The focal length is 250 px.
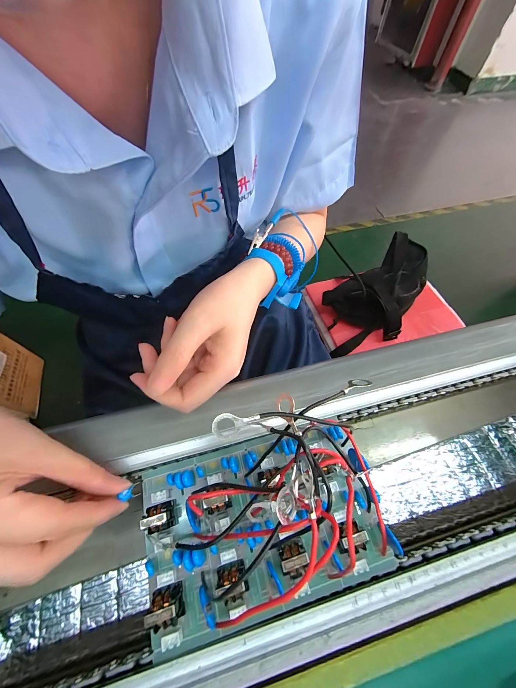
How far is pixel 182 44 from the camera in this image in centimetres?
12.4

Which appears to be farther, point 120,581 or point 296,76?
point 120,581

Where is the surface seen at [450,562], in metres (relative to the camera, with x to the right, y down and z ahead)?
(0.125, 0.141, 0.165)

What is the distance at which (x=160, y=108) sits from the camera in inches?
5.75

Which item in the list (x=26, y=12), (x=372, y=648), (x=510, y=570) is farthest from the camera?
(x=510, y=570)

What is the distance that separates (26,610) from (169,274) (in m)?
0.323

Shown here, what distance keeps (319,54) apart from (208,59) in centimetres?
9.2

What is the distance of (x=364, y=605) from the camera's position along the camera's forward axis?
6.06 inches

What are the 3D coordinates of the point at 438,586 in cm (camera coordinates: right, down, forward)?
(11.1, 15.0, 15.7)

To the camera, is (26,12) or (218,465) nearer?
(26,12)

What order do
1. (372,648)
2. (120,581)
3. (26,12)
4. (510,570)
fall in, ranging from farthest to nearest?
(120,581), (510,570), (372,648), (26,12)

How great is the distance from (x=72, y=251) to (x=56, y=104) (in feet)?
0.340

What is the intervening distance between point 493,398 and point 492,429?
0.282ft

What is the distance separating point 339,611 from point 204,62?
12.28 inches

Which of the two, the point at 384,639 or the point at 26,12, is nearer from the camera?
the point at 26,12

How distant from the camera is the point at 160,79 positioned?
5.41 inches

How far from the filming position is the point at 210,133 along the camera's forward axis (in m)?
0.140

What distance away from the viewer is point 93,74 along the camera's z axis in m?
0.140

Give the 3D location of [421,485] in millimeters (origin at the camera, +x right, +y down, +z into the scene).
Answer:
(176, 153, 274)

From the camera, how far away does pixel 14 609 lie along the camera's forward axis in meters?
0.222

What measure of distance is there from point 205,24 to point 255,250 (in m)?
0.132

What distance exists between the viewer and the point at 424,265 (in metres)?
0.536

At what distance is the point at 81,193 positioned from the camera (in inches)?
6.63
